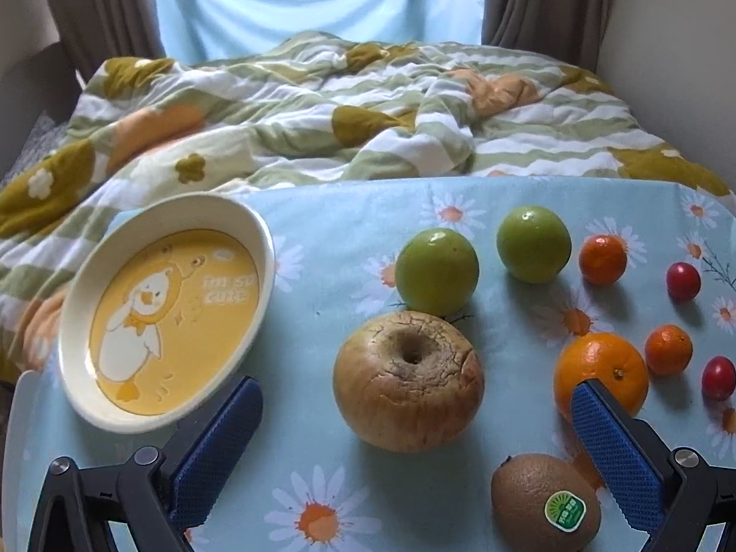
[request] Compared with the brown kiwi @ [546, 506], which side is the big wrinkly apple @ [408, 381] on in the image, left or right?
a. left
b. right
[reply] a
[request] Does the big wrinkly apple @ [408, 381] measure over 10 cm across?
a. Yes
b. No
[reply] b
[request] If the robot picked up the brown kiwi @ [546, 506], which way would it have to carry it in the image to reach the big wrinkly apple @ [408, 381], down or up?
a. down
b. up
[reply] b
